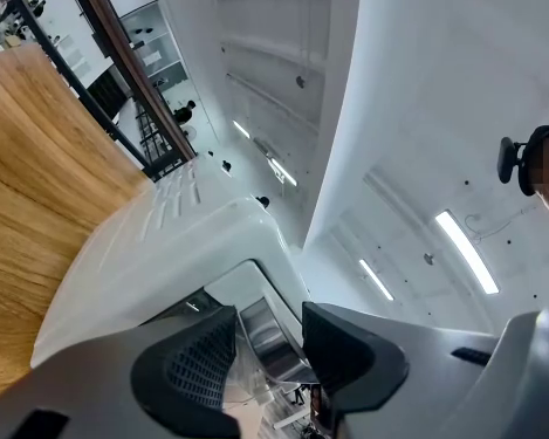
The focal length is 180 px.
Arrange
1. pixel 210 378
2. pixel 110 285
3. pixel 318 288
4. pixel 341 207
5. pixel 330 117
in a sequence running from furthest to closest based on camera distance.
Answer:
pixel 318 288 > pixel 341 207 > pixel 330 117 > pixel 110 285 > pixel 210 378

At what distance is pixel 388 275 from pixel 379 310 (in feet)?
3.733

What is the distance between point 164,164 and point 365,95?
1688 millimetres

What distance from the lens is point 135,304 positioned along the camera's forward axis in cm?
8.3

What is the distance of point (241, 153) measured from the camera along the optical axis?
6025 millimetres

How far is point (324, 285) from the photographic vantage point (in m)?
4.705

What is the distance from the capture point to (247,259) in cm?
8.8

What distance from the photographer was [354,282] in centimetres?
467.0

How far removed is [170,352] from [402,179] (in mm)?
3432

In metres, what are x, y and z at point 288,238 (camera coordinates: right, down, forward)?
(0.419, 0.560, 5.250)

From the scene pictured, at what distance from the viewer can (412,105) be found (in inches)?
69.00

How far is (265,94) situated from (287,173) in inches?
90.09

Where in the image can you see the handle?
(267, 341)

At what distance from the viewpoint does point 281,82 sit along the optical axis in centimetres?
321.1

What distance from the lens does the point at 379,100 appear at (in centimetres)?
145.2

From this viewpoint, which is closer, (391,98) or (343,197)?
(391,98)

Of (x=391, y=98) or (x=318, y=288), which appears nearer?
(x=391, y=98)

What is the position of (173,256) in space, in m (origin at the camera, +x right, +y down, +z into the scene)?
(-0.062, 0.023, 0.100)
